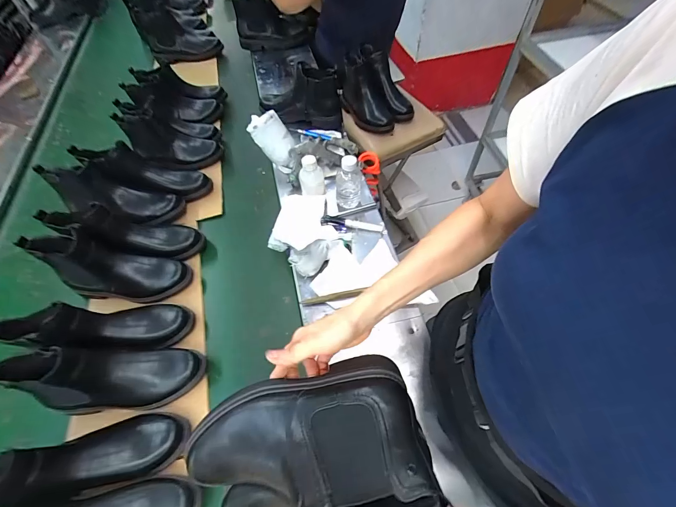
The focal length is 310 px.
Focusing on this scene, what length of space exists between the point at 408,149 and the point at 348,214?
1.346ft

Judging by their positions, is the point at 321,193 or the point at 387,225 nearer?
the point at 321,193

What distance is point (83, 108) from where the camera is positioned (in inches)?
44.01

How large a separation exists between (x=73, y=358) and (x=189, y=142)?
0.645m

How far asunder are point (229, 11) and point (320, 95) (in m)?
1.003

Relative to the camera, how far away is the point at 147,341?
1.987 feet

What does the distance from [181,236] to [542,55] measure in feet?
4.681

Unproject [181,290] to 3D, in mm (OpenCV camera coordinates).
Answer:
(-357, 85, 707)

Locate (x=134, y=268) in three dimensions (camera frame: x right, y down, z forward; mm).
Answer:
(-444, 33, 677)

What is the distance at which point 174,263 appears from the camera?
70.2cm

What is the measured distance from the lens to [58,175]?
0.724 meters

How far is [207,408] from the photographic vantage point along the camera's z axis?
566 mm

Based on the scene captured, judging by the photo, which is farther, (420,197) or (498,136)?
(498,136)

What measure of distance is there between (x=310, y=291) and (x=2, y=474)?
494mm

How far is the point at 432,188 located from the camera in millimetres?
2188

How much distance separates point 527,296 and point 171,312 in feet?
2.092

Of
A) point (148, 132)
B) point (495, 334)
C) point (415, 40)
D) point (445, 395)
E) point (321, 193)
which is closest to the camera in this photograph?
point (495, 334)

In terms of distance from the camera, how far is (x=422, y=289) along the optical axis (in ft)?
1.248

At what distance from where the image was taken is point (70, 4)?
5.123ft

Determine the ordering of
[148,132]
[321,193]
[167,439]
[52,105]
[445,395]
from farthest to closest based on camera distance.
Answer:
[52,105], [148,132], [321,193], [167,439], [445,395]

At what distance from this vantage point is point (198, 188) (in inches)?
33.31

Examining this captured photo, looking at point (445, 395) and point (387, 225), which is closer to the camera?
point (445, 395)

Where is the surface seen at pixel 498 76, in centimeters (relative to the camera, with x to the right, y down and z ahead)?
(111.5, -123.1, 216.1)
